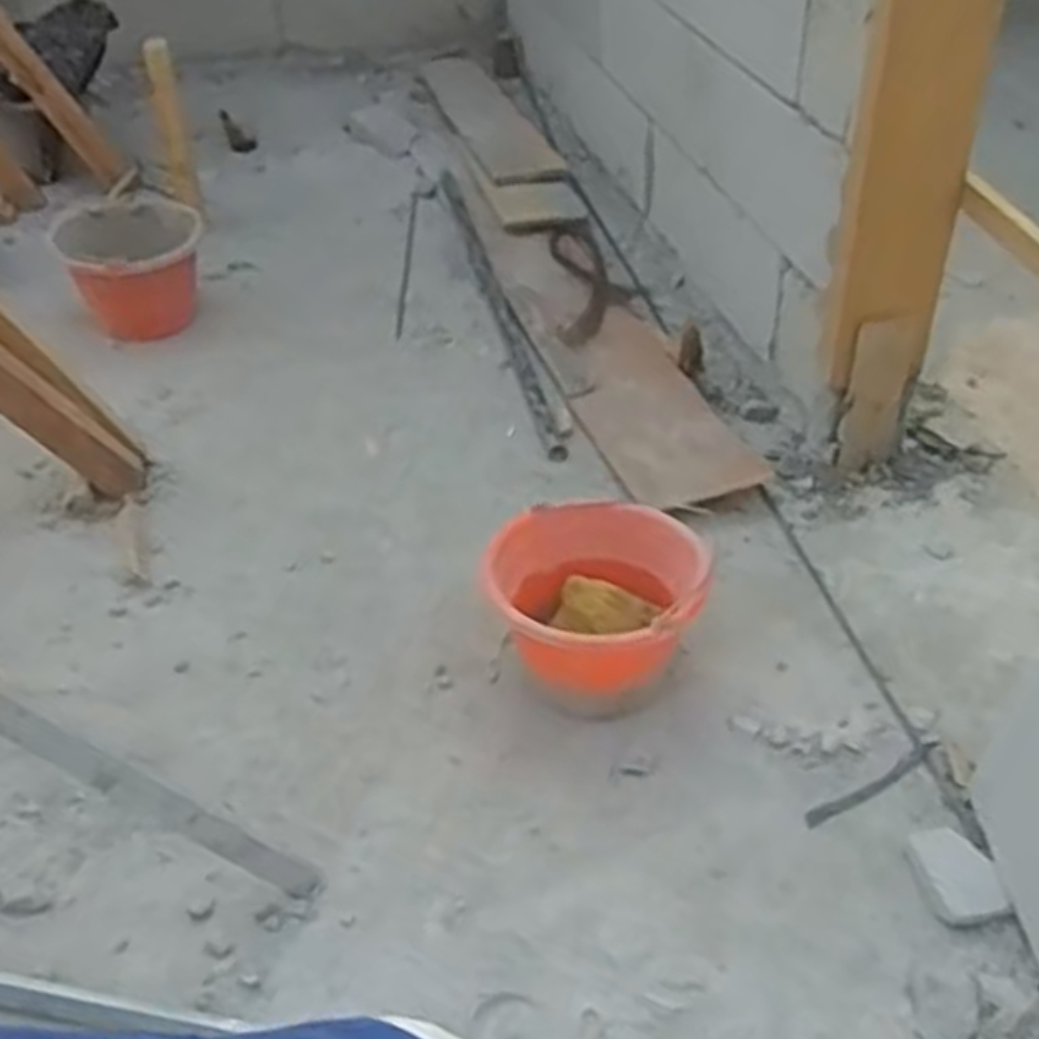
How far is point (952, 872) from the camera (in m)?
1.11
